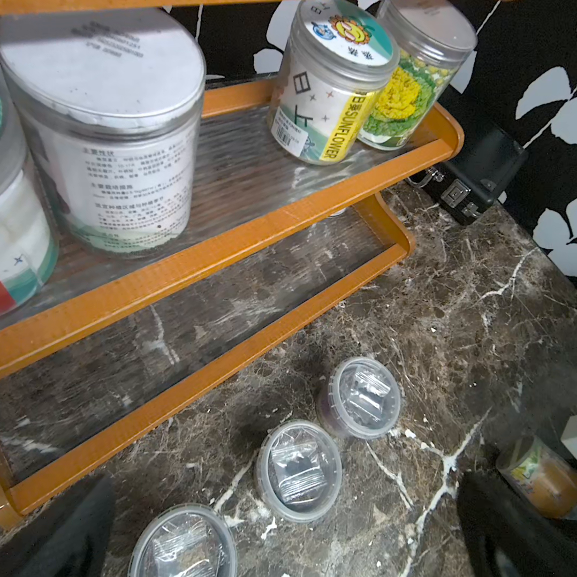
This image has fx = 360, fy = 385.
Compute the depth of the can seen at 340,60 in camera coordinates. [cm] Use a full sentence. The distance between the lens and the can seen at 340,60 is 24.4cm.
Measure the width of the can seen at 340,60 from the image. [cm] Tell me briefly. Width-wise, the can seen at 340,60 comes in at 7.5cm.
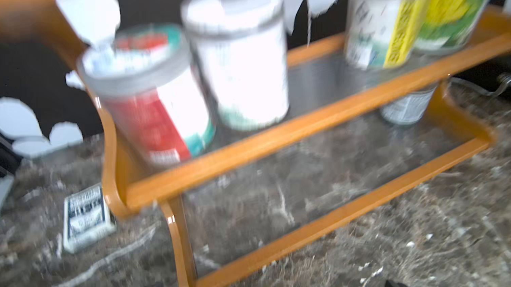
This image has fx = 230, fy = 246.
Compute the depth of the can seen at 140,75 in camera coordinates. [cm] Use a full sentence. The distance between the lens and the can seen at 140,75 is 15.9cm.
